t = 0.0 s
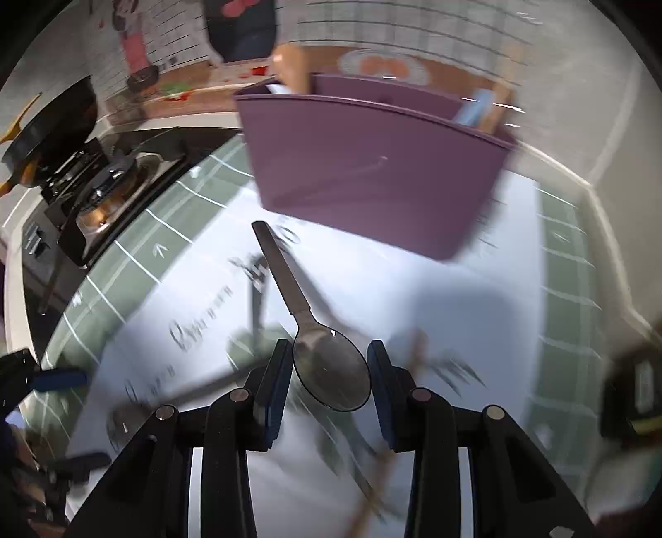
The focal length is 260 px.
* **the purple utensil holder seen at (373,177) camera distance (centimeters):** 15
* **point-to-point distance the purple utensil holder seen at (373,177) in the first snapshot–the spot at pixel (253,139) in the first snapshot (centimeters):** 9
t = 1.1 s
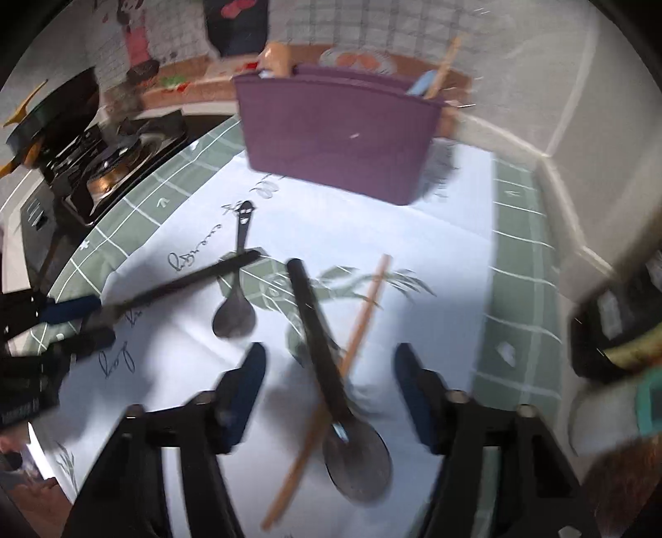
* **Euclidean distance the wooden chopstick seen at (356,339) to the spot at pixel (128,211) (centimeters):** 27
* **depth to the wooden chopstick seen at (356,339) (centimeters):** 16
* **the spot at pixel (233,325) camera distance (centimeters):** 16
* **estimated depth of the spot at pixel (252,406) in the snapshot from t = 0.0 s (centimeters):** 7
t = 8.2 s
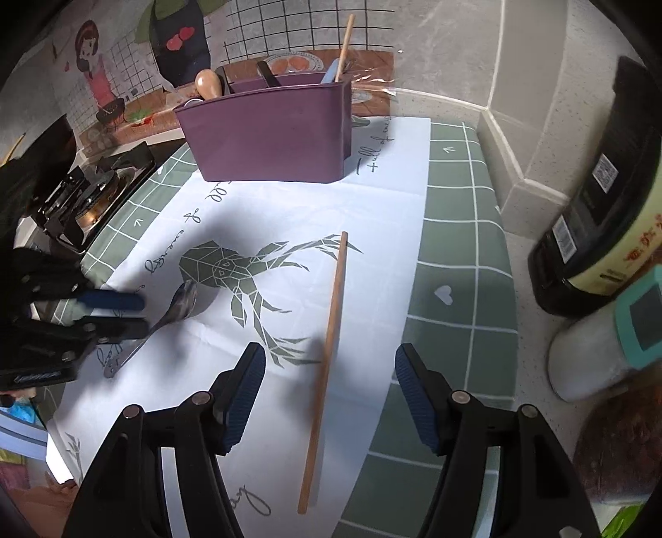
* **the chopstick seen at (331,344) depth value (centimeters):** 16
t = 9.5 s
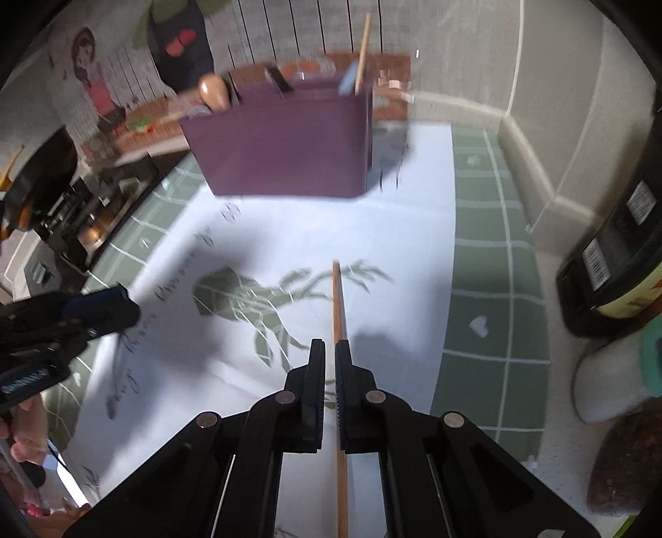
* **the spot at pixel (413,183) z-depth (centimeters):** 24
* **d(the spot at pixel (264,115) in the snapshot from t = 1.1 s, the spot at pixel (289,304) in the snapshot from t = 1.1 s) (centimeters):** 17
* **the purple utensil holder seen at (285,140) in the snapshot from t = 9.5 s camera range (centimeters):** 19
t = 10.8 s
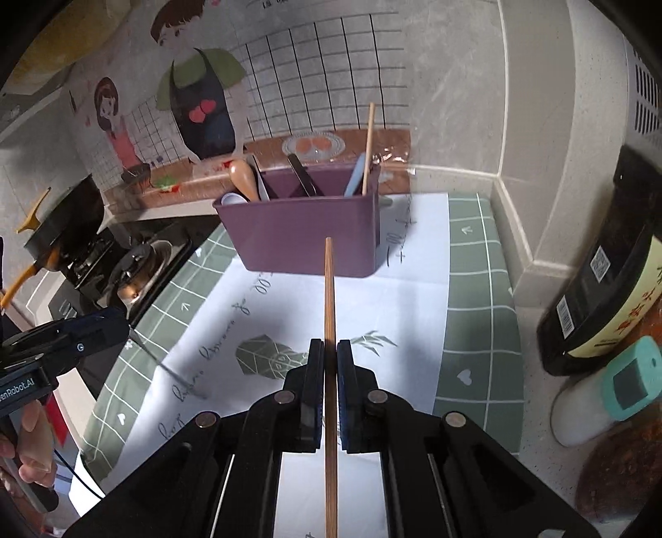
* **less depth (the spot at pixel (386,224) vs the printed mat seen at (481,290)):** printed mat seen at (481,290)
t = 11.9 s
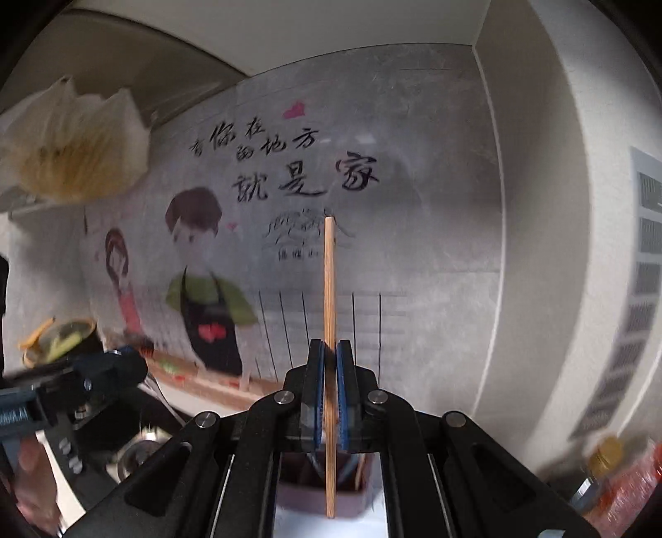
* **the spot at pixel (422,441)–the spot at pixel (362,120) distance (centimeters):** 36
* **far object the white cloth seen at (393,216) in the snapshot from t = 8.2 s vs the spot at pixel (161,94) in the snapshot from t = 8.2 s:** spot at pixel (161,94) in the snapshot from t = 8.2 s
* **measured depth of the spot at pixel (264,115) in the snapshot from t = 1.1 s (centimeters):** 19
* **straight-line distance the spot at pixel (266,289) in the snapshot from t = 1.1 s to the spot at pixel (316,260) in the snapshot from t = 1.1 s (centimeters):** 4
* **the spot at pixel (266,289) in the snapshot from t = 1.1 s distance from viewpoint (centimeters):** 18
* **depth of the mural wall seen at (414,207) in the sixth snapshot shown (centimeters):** 32
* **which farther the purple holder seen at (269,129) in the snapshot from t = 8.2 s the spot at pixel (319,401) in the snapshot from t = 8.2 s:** purple holder seen at (269,129) in the snapshot from t = 8.2 s
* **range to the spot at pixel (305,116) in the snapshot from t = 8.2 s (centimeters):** 19
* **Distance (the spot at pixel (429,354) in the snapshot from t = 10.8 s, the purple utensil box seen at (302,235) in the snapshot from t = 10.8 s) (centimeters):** 18
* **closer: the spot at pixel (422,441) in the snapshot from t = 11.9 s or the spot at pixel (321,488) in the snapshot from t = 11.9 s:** spot at pixel (422,441) in the snapshot from t = 11.9 s
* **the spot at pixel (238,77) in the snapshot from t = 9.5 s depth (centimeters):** 31
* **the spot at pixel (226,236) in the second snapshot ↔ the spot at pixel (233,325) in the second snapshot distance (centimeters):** 8
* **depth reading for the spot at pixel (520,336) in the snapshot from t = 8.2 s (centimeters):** 15
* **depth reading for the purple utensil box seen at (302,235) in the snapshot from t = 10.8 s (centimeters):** 27
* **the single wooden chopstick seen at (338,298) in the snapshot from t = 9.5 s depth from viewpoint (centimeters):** 18
